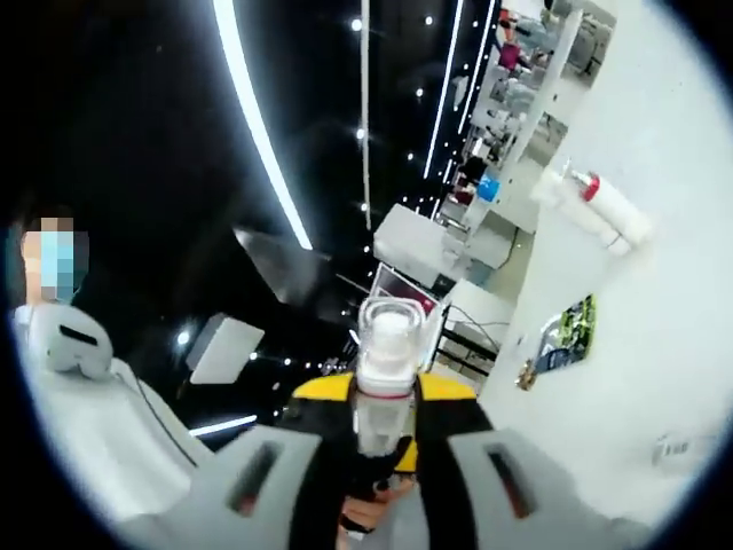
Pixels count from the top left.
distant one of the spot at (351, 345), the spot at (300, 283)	the spot at (351, 345)
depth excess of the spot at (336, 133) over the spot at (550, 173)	244 cm
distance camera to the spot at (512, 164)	235 cm
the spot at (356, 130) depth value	296 cm
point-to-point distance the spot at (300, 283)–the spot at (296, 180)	219 cm
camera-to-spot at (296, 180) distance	258 cm
